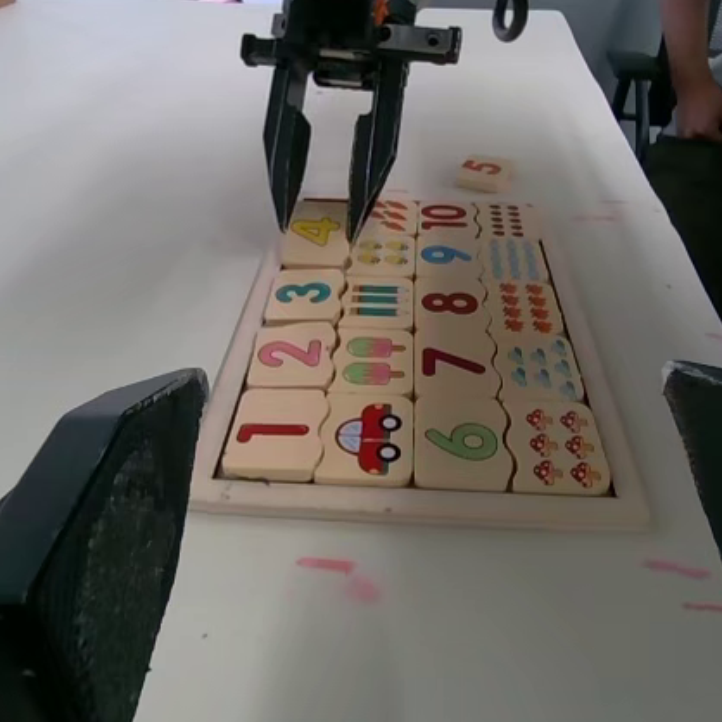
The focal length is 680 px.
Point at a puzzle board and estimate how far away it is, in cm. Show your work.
Pixel: (413, 373)
Opposite edges: (229, 350), (600, 366)
Apparent size = √((600 − 229)² + (366 − 350)²) = 371 px
True size ≈ 13.0 cm
Depth = focal length × true size / apparent size = 680 × 13.0 / 371 = 23.8 cm
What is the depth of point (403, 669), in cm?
15.1
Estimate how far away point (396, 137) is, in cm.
30.3
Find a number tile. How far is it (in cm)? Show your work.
Pixel: (367, 430)
Opposite edges: (321, 438), (411, 441)
Apparent size = √((411 − 321)² + (441 − 438)²) = 90 px
True size ≈ 2.7 cm
Depth = focal length × true size / apparent size = 680 × 2.7 / 90 = 20.4 cm
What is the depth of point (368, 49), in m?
0.29
